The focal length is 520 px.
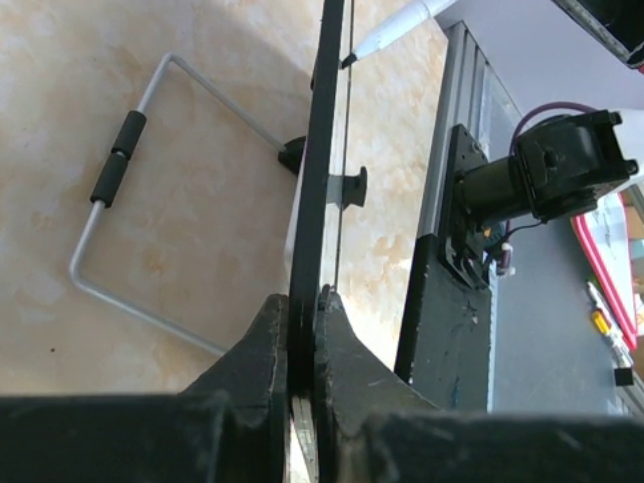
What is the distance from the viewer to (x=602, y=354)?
79.8 cm

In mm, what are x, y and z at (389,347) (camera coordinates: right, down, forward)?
(51, 80, 396)

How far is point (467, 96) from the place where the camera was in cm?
66.5

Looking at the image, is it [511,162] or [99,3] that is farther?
[511,162]

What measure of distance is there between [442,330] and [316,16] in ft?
0.957

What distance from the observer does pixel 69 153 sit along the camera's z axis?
9.46 inches

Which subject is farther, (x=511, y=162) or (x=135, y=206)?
(x=511, y=162)

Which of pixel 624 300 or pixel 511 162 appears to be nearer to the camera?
pixel 511 162

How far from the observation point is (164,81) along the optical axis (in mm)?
296

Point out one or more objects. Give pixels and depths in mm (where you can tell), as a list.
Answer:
- bent wire stand (111, 174)
- white marker (433, 9): 186 mm

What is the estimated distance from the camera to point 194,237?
0.284 metres

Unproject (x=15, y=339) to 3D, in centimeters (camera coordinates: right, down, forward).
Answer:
(-12.3, 3.9, 20.2)

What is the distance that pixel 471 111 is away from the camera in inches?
25.97

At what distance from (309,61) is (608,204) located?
31.62 inches

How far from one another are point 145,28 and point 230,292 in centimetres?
16.0

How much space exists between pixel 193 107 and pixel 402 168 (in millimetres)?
236

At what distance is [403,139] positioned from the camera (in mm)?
507

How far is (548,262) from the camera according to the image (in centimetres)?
72.3
